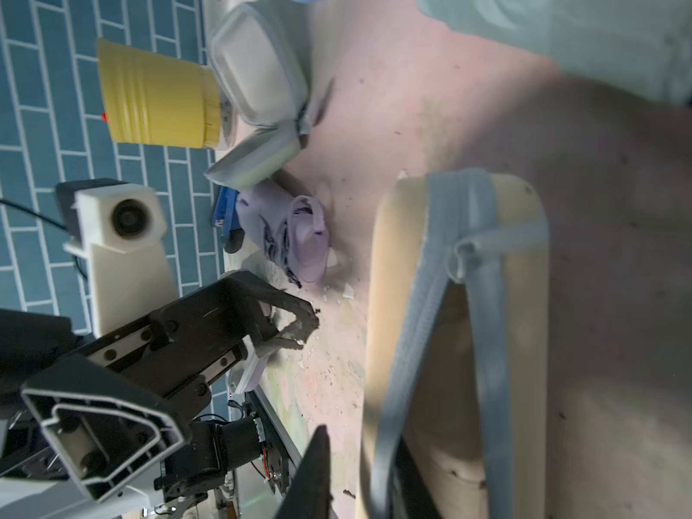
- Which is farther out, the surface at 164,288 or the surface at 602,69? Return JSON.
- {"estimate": "surface at 164,288"}
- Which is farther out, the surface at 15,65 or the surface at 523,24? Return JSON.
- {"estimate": "surface at 15,65"}
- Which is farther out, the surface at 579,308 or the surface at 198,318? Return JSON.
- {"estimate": "surface at 198,318"}
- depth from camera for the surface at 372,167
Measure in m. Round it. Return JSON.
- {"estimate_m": 0.20}
